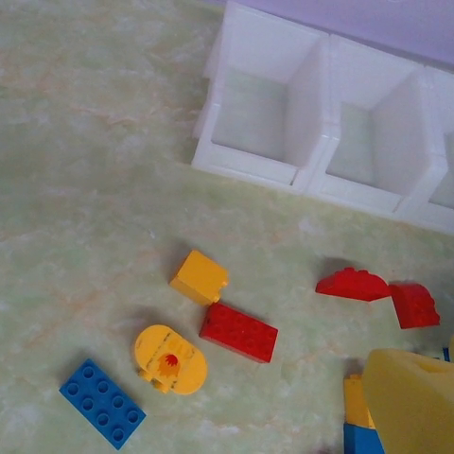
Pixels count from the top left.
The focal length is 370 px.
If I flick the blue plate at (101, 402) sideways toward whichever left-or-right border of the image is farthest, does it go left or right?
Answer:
Right
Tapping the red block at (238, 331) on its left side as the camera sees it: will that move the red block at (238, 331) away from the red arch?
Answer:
No
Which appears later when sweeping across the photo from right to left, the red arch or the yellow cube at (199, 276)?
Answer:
The yellow cube
